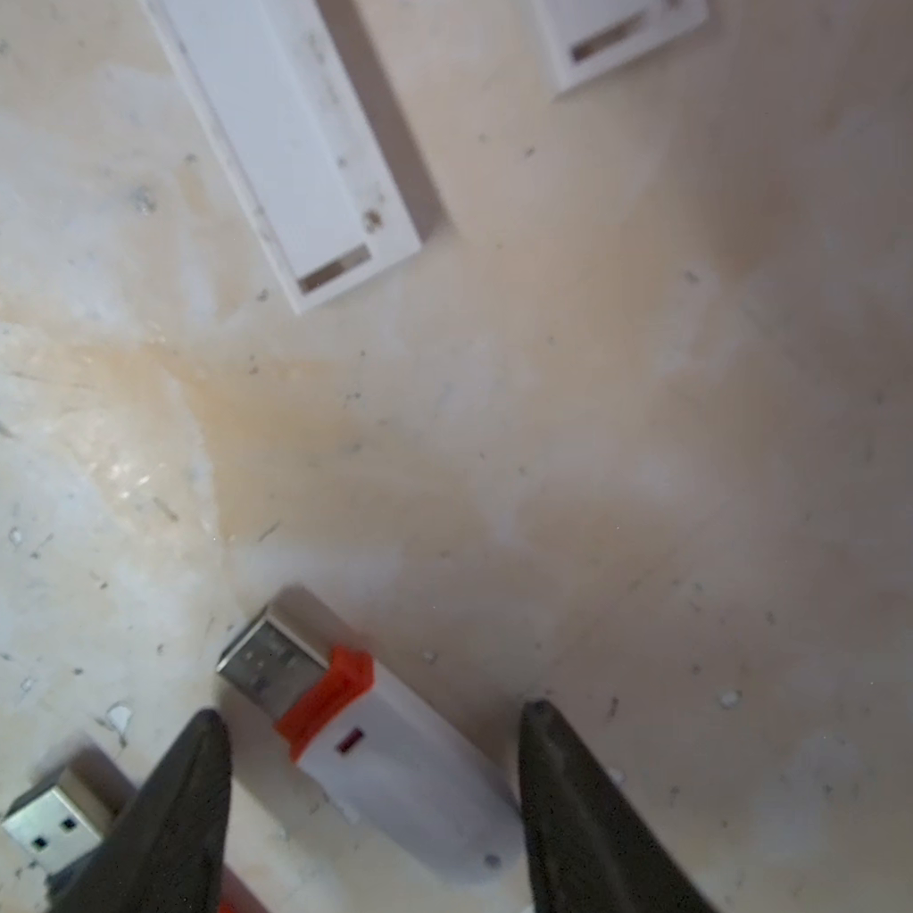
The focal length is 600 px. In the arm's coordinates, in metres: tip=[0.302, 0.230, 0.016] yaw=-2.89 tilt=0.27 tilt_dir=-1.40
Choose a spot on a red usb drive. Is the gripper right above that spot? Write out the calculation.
Red usb drive: at (54, 818)
Going straight down, the gripper lands at: (374, 739)
Gap right in the image ≈ -0.051 m
Gap up in the image ≈ -0.012 m
Image right, in the arm's axes = (cos(yaw), sin(yaw)) = (cos(-2.89), sin(-2.89)) = (-0.969, -0.249)
Image up, in the arm's axes = (-sin(yaw), cos(yaw)) = (0.249, -0.969)
Move = gap right × image right + gap up × image up = -0.051 × (-0.969, -0.249) + (-0.012) × (0.249, -0.969) = (0.046, 0.024) m
New position = tip + move = (0.302, 0.230) + (0.046, 0.024) = (0.348, 0.254) m
Length of the move = √(0.046² + 0.024²) = 0.052 m
Lined up (within 0.02 m)? 0.052 ≥ 0.02, so no
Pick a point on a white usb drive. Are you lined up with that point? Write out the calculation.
White usb drive: at (394, 758)
Going straight down, the gripper lands at: (374, 739)
Gap right in the image ≈ 0.003 m
Gap up in the image ≈ -0.002 m
Image right, in the arm's axes = (cos(yaw), sin(yaw)) = (cos(-2.89), sin(-2.89)) = (-0.969, -0.249)
Image up, in the arm's axes = (-sin(yaw), cos(yaw)) = (0.249, -0.969)
Move = gap right × image right + gap up × image up = 0.003 × (-0.969, -0.249) + (-0.002) × (0.249, -0.969) = (-0.003, 0.001) m
New position = tip + move = (0.302, 0.230) + (-0.003, 0.001) = (0.299, 0.231) m
Length of the move = √((-0.003)² + 0.001²) = 0.003 m
Lined up (within 0.02 m)? 0.003 < 0.02, so yes
